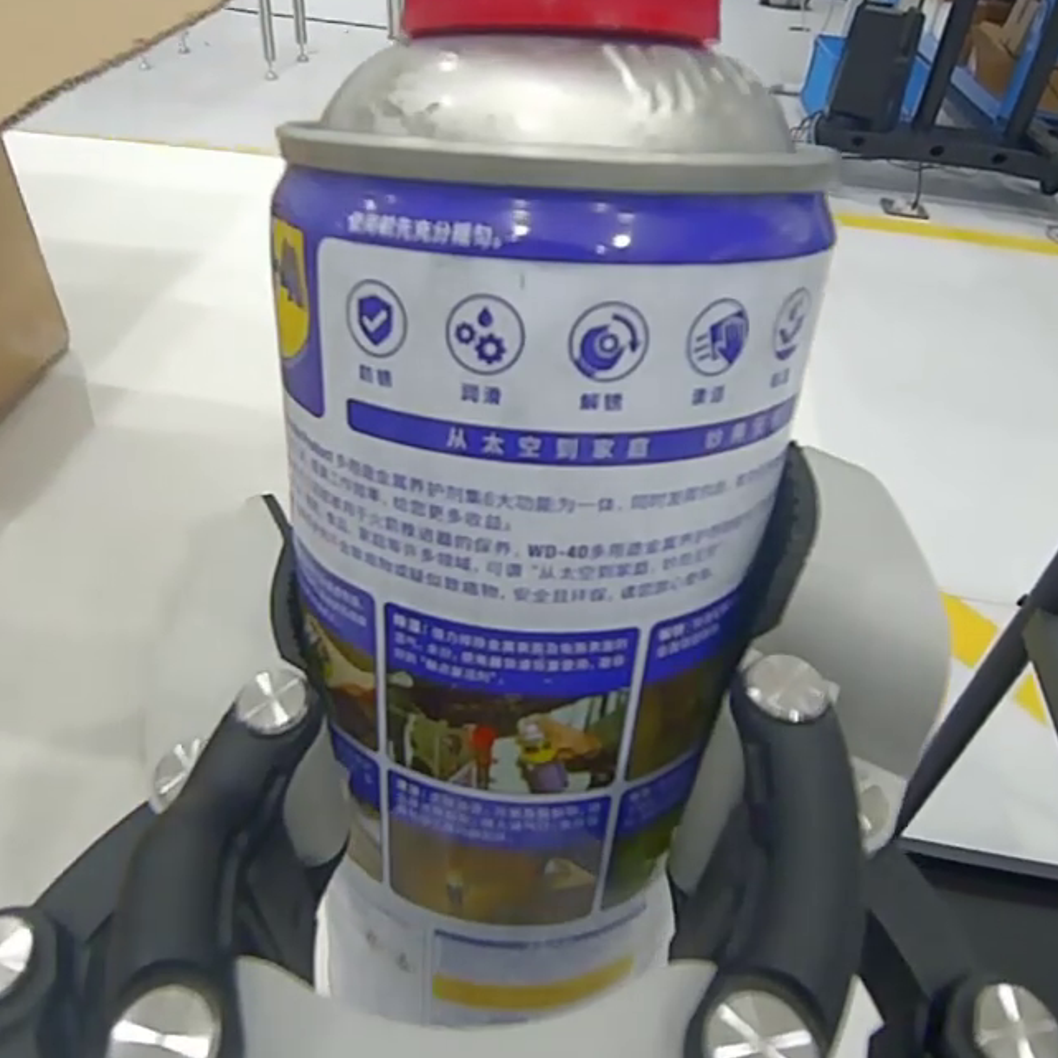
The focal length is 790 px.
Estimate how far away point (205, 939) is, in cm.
6.6
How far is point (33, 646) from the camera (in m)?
0.24
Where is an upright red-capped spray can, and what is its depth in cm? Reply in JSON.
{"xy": [555, 357], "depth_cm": 6.8}
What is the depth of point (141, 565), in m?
0.26
